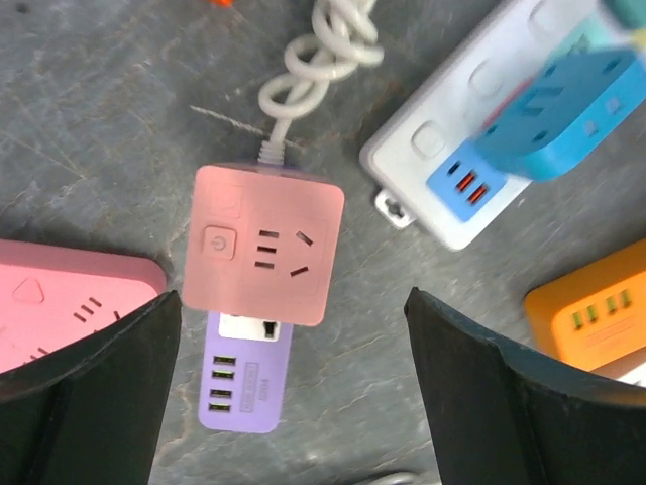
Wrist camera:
If I'm looking through this camera, how far away is the purple power strip at pixel 244,385? A rough figure will do. Don't use digits. Twenty-five centimetres.
In terms of distance to the camera, which is greater: the surface at 360,304 or the pink cube socket at pixel 262,243? The surface at 360,304.
From the camera's point of view, is the surface at 538,168 or the surface at 379,256 farther away? The surface at 379,256.
How far do you reckon the pink cube socket at pixel 262,243 is from the purple power strip at pixel 244,385? A rough figure will do. Don't use digits. Twelve centimetres.
Calculate the distance from the surface at 24,143 to the surface at 97,250. A rough figure will do. Don't use digits. Seven centimetres.
Which of the two, the surface at 24,143 or the surface at 437,413, is further from the camera? The surface at 24,143.
Check whether the distance from the camera to the surface at 458,129 is below 10 centimetres. Yes or no? No.
